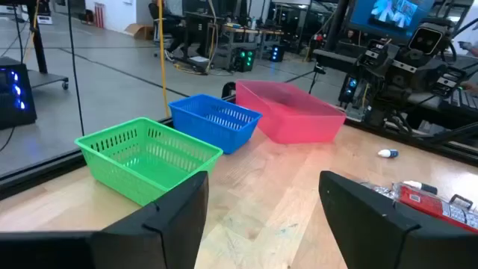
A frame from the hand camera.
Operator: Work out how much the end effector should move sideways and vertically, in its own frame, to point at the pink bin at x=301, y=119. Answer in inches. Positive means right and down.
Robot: 4, 3
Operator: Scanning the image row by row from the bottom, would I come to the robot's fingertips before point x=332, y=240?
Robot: no
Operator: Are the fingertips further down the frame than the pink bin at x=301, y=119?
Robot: yes
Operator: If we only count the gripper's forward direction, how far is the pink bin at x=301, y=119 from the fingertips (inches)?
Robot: 14
